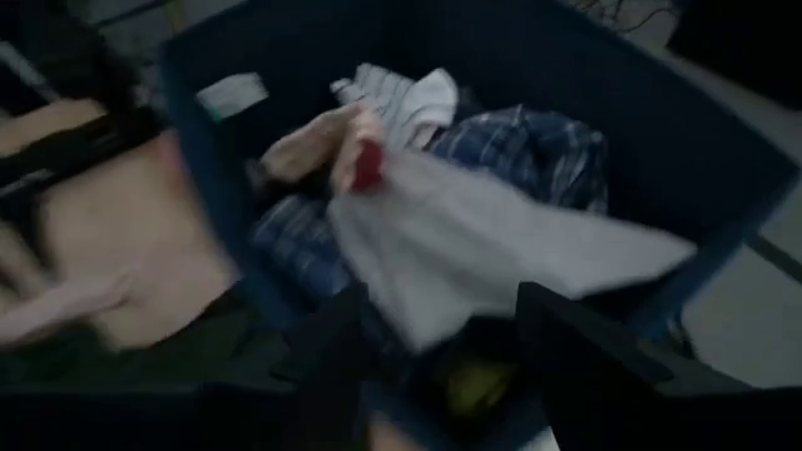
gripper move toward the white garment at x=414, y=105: left by 0.001 m, up by 0.029 m, forward by 0.295 m
